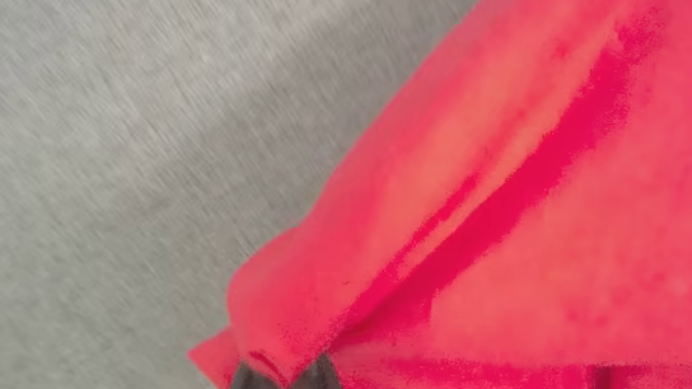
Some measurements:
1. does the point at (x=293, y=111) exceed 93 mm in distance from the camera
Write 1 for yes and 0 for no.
1
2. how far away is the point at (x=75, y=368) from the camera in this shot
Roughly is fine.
Around 177 mm.
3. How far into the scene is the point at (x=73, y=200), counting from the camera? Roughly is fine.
Around 179 mm.
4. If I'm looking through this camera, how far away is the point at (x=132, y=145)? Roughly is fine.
Around 183 mm.
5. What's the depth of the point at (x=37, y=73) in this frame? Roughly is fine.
Around 181 mm.
